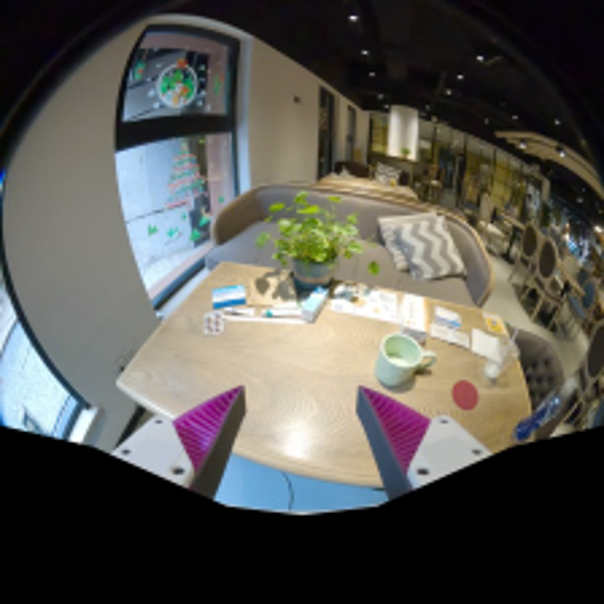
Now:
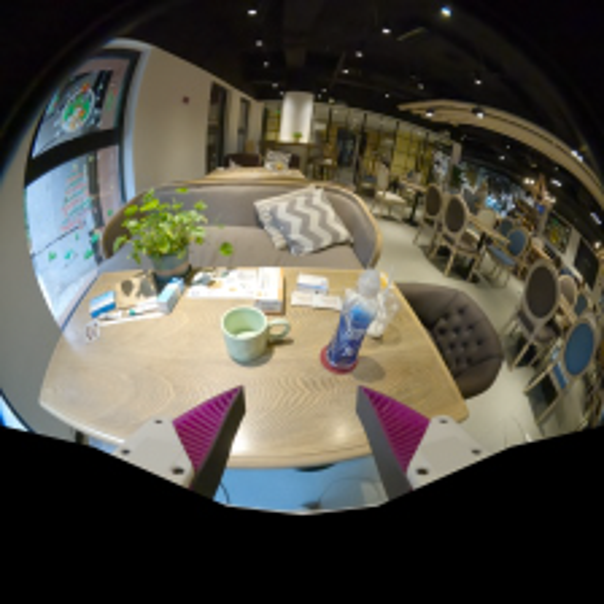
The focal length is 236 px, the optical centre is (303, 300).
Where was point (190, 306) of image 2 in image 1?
[334, 319]
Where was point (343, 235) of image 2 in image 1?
[459, 268]
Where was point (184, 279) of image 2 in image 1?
[328, 290]
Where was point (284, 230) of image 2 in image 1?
[407, 253]
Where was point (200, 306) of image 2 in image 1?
[346, 321]
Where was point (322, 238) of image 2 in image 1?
[441, 267]
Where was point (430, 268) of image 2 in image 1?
[519, 310]
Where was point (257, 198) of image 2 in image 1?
[380, 214]
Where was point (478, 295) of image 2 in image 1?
[557, 347]
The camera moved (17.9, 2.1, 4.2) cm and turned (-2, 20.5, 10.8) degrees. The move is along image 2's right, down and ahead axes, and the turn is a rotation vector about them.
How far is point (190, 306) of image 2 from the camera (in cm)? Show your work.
In image 1: (334, 319)
Lens distortion: too large to triangulate
Depth by eye ≈ 62.5 cm
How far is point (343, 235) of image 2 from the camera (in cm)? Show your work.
In image 1: (459, 268)
Lens distortion: too large to triangulate
Depth by eye ≈ 145.1 cm
